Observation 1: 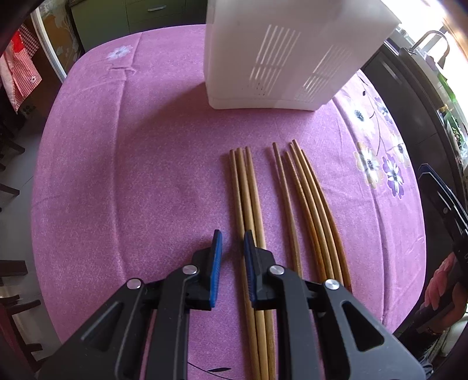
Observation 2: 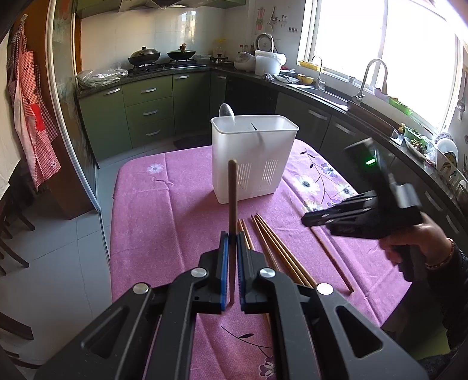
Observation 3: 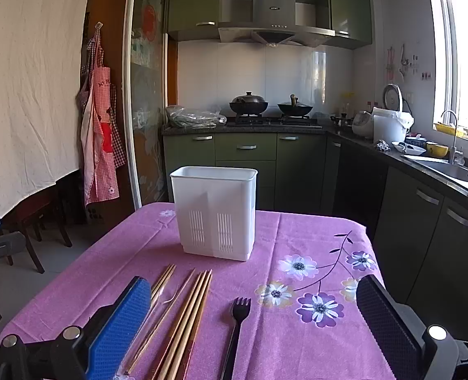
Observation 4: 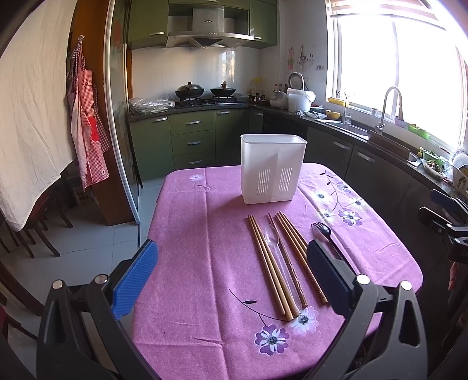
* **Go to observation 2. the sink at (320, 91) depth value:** 115.8 cm
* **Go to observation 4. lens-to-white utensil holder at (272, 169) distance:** 38.6 cm
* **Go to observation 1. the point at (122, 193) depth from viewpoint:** 12.6 cm
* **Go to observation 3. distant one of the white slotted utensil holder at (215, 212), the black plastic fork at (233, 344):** the white slotted utensil holder
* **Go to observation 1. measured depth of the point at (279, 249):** 13.6 cm
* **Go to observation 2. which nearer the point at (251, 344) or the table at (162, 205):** the point at (251, 344)
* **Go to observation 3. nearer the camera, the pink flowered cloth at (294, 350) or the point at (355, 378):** the point at (355, 378)
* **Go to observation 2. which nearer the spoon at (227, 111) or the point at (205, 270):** the point at (205, 270)
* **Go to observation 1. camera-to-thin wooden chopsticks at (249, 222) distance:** 13.5 cm
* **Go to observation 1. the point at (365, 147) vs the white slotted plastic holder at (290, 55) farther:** the point at (365, 147)
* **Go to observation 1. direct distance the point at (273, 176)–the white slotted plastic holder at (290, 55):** 10.1 cm
